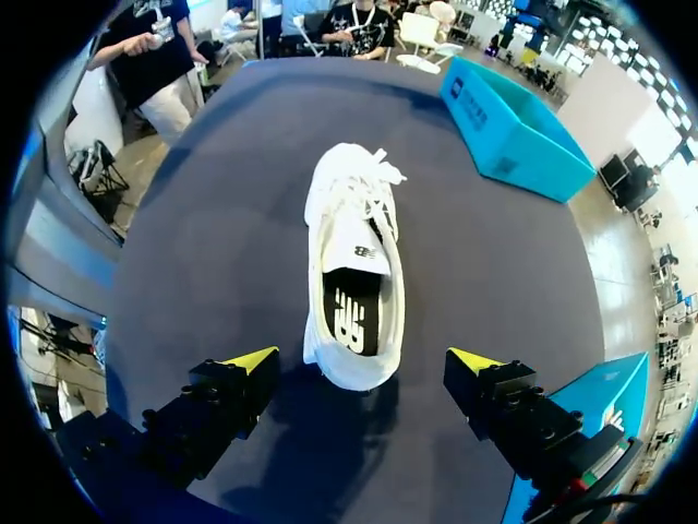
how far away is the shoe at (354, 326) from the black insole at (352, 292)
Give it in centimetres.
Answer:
The 3D distance between the black insole at (352, 292) and the shoe at (354, 326) comes to 3.4 centimetres.
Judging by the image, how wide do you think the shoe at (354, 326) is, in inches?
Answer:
To fit around the shoe at (354, 326), the fingers should spread 2.8 inches.
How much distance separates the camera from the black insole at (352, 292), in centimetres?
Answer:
The camera is separated from the black insole at (352, 292) by 22.0 centimetres.
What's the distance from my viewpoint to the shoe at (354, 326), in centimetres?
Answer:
Measured from the camera, the shoe at (354, 326) is 20.9 centimetres away.
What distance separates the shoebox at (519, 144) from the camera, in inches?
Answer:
From the lens, the shoebox at (519, 144) is about 11.1 inches away.
